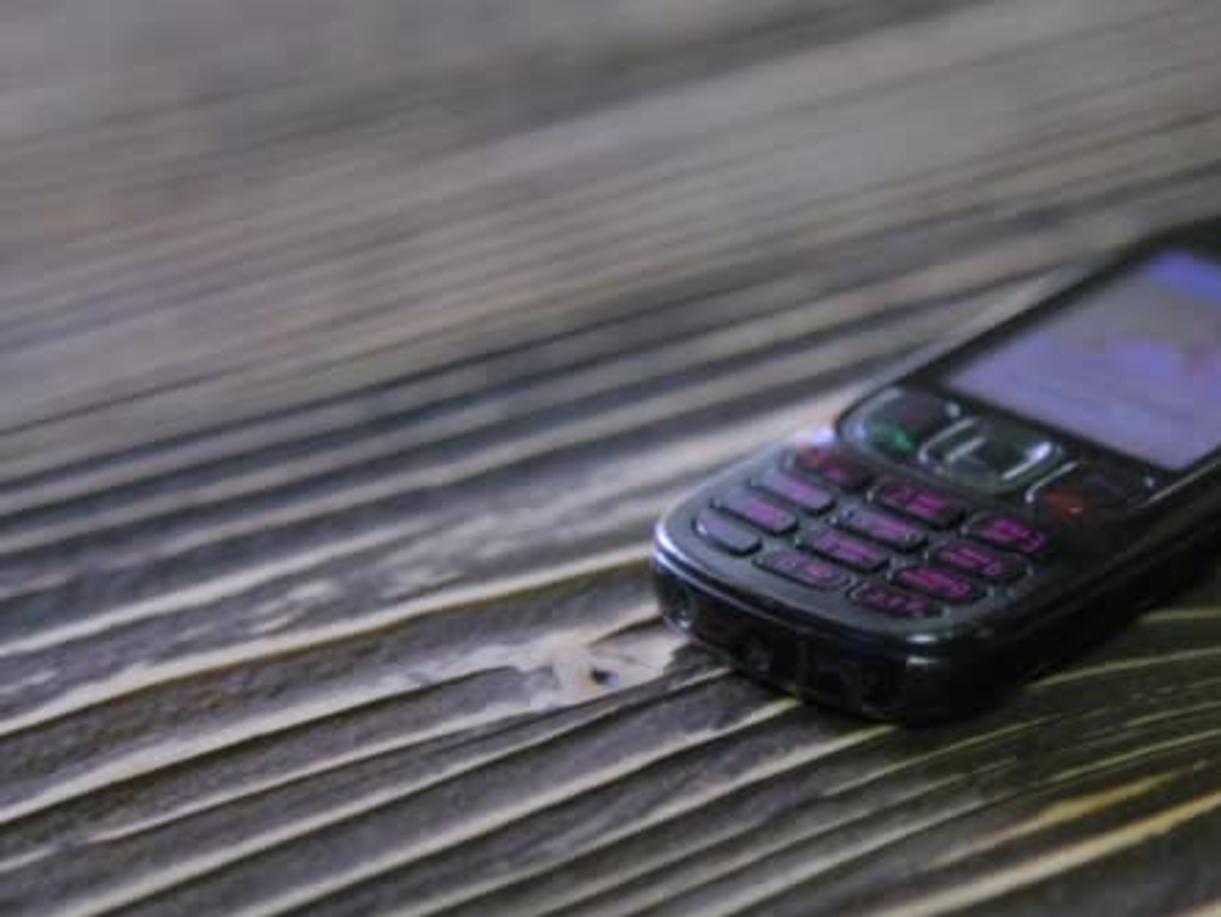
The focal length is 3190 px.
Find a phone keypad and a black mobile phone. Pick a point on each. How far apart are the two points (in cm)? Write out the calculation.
Phone keypad: at (868, 534), depth ~ 36.6 cm
Black mobile phone: at (1067, 468), depth ~ 37.7 cm
Offset in the image plane ~ 2.5 cm
Depth offset = 37.7 - 36.6 = 1.1 cm
Distance = sqrt(offset in the image plane**2 + depth offset**2) = sqrt(2.5**2 + 1.1**2) = 2.7 cm
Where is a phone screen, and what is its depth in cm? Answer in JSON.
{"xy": [1172, 357], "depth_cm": 40.3}
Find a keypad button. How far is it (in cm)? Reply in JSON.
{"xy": [1089, 493], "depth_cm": 37.0}
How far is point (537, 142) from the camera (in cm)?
51.5
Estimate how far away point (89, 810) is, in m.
0.352
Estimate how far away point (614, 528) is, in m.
0.400
